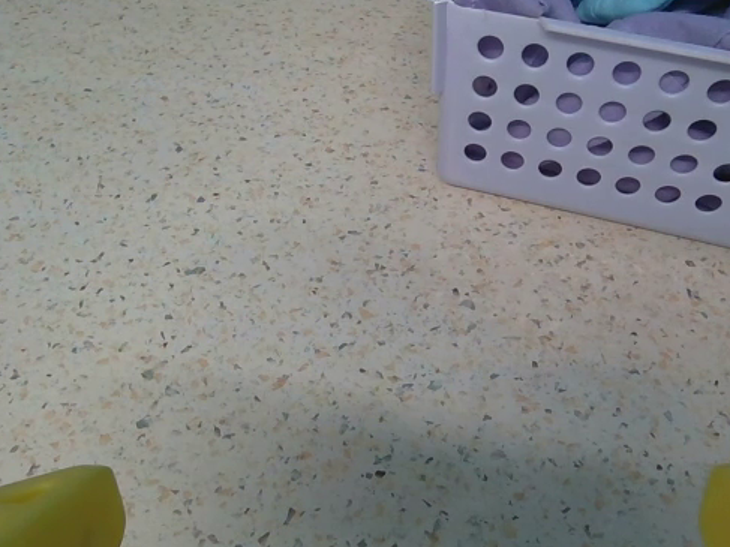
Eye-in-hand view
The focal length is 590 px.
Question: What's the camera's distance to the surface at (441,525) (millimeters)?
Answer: roughly 161 millimeters

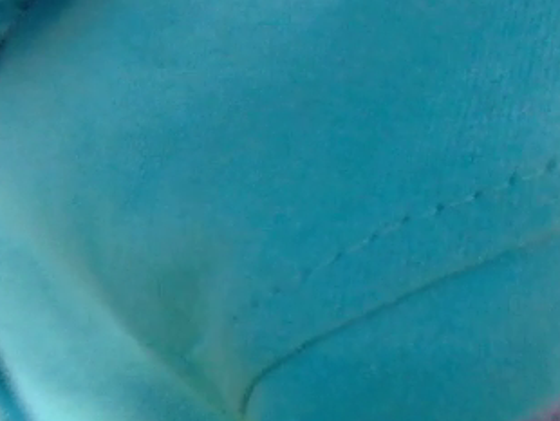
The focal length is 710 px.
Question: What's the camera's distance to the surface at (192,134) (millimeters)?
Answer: roughly 81 millimeters

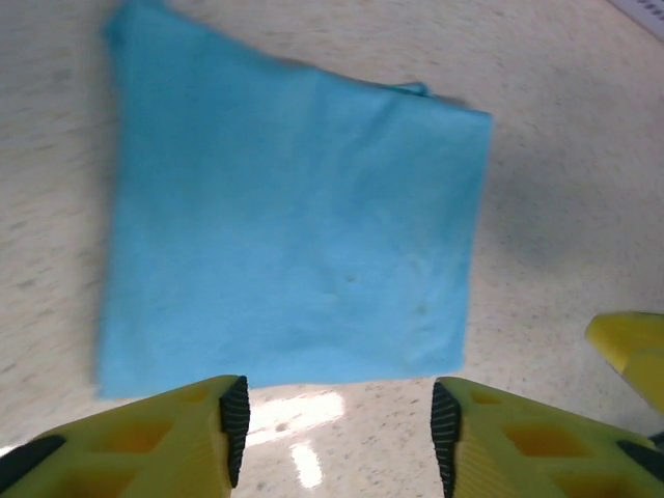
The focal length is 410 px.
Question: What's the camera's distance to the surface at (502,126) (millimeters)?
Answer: roughly 344 millimeters

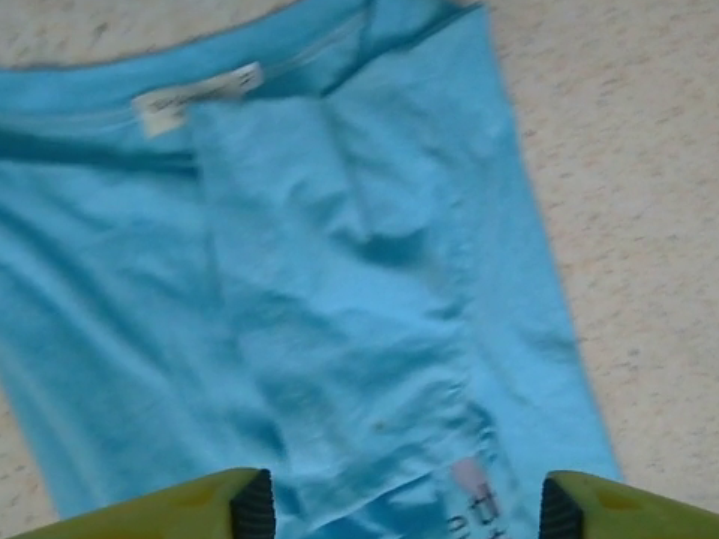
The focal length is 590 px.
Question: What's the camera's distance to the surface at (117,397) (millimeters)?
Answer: roughly 227 millimeters

